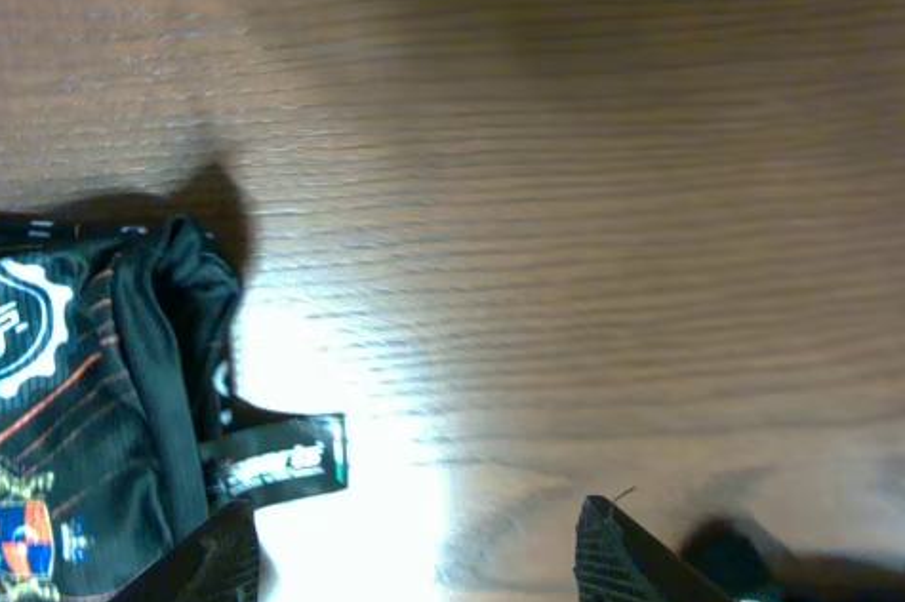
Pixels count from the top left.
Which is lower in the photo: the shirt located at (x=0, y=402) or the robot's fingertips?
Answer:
In the photo, the robot's fingertips appear lower than the shirt located at (x=0, y=402).
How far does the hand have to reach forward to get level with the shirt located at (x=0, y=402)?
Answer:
About 8 cm along the axis.
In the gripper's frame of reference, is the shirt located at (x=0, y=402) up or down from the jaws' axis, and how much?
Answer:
It's 3 cm down in the gripper's frame.
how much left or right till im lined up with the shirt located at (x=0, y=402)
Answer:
Roughly 12 cm to the left.
